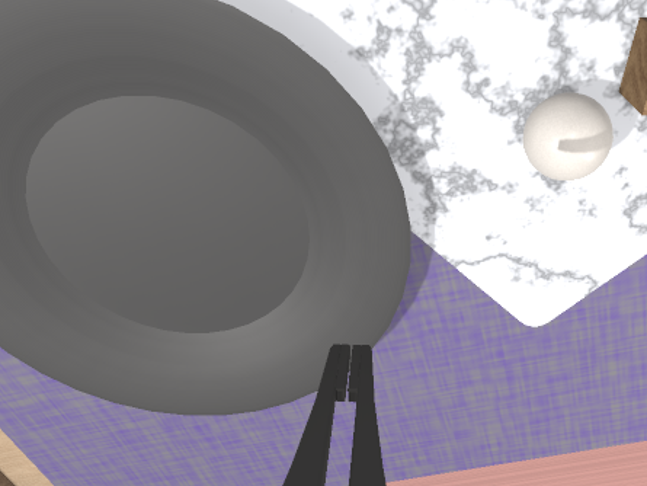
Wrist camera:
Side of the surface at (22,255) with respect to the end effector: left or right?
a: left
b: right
a: left
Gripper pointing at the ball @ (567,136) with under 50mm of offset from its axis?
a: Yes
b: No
b: No
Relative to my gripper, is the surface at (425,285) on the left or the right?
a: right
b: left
a: right
